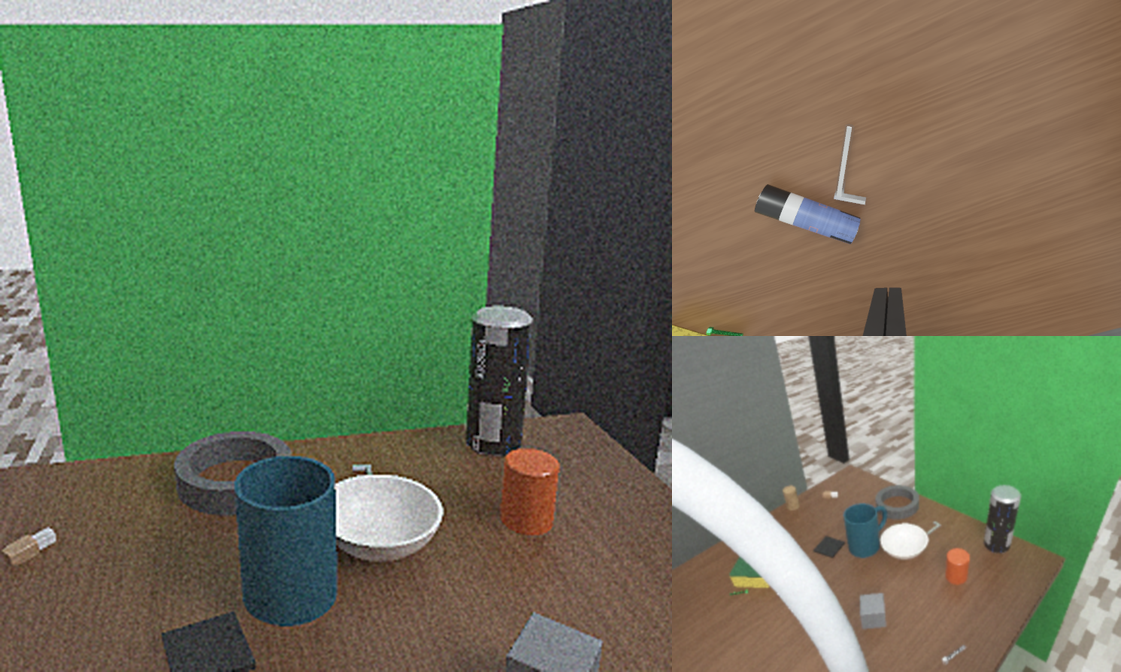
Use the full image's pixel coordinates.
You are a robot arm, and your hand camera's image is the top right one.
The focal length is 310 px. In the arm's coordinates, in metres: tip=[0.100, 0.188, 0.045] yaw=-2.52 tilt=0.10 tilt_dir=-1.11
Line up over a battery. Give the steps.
Battery: at (807, 214)
Going straight down, the gripper lands at: (893, 175)
Error right in the picture ≈ -0.061 m
Error up in the picture ≈ -0.019 m
Picture right, in the arm's axes = (cos(yaw), sin(yaw)) = (cos(-2.52), sin(-2.52)) = (-0.813, -0.582)
Picture up, in the arm's axes = (-sin(yaw), cos(yaw)) = (0.582, -0.813)
Move = error right * picture right + error up * picture up = -0.061 * (-0.813, -0.582) + (-0.019) * (0.582, -0.813) = (0.039, 0.051) m
Target = tip + move = (0.100, 0.188) + (0.039, 0.051) = (0.139, 0.239) m
Length of the move = sqrt(0.039^2 + 0.051^2) = 0.064 m
Lined up before the move (within 0.02 m)? 0.064 >= 0.02, so no
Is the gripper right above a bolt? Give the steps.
Bolt: at (723, 332)
Going straight down, the gripper lands at: (893, 175)
Error right in the picture ≈ -0.172 m
Error up in the picture ≈ -0.170 m
Picture right, in the arm's axes = (cos(yaw), sin(yaw)) = (cos(-2.52), sin(-2.52)) = (-0.813, -0.582)
Picture up, in the arm's axes = (-sin(yaw), cos(yaw)) = (0.582, -0.813)
Move = error right * picture right + error up * picture up = -0.172 * (-0.813, -0.582) + (-0.170) * (0.582, -0.813) = (0.041, 0.238) m
Target = tip + move = (0.100, 0.188) + (0.041, 0.238) = (0.141, 0.426) m
Length of the move = sqrt(0.041^2 + 0.238^2) = 0.242 m
Lined up (within 0.02 m)? 0.242 >= 0.02, so no
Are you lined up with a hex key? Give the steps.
Hex key: at (844, 168)
Going straight down, the gripper lands at: (893, 175)
Error right in the picture ≈ -0.034 m
Error up in the picture ≈ 0.009 m
Picture right, in the arm's axes = (cos(yaw), sin(yaw)) = (cos(-2.52), sin(-2.52)) = (-0.813, -0.582)
Picture up, in the arm's axes = (-sin(yaw), cos(yaw)) = (0.582, -0.813)
Move = error right * picture right + error up * picture up = -0.034 * (-0.813, -0.582) + 0.009 * (0.582, -0.813) = (0.033, 0.012) m
Target = tip + move = (0.100, 0.188) + (0.033, 0.012) = (0.133, 0.200) m
Length of the move = sqrt(0.033^2 + 0.012^2) = 0.035 m
Lined up (within 0.02 m)? 0.035 >= 0.02, so no
